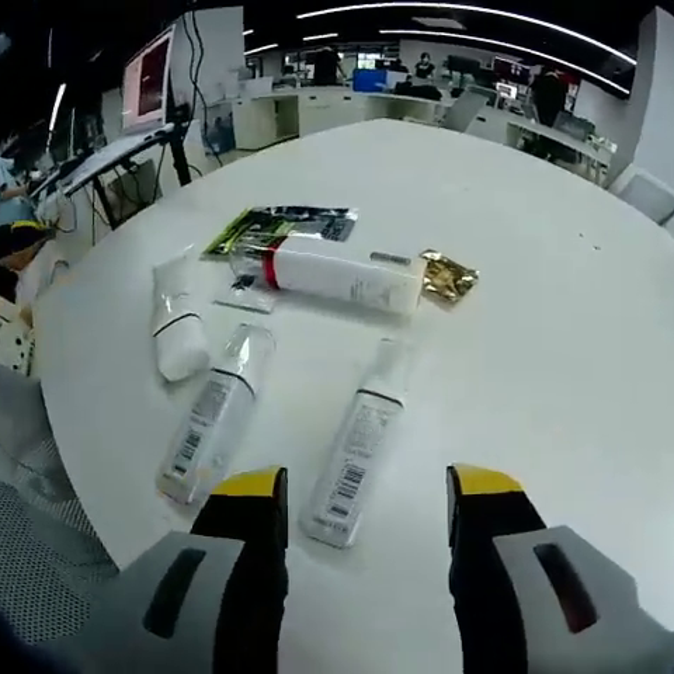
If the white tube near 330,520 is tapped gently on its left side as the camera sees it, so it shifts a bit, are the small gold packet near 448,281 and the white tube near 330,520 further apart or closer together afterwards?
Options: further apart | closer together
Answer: closer together
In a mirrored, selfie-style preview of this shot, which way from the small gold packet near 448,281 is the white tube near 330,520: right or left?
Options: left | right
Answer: right
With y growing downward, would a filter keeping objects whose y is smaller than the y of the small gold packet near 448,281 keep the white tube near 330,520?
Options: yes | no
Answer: no
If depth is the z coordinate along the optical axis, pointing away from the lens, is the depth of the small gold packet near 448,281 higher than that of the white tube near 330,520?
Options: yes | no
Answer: yes
